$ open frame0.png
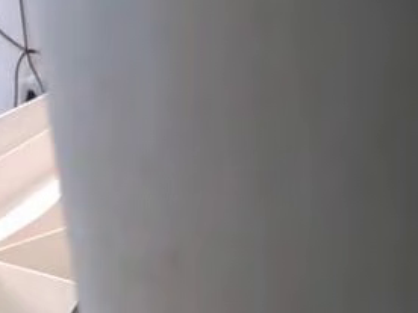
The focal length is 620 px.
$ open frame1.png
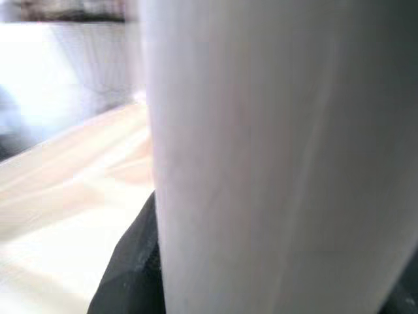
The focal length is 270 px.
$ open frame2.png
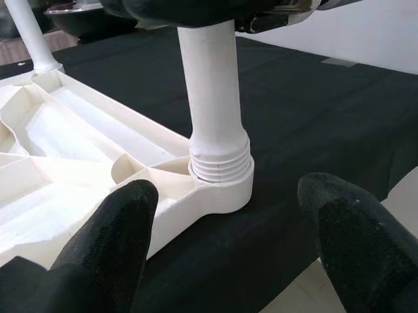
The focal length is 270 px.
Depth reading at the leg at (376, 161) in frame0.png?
~0.045 metres.
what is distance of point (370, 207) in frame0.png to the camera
~0.046 metres.
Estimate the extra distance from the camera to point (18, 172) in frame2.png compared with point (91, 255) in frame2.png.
~0.188 metres.
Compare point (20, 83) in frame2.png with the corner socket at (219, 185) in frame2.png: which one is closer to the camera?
The corner socket at (219, 185) in frame2.png.
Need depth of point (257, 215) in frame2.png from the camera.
~0.226 metres.
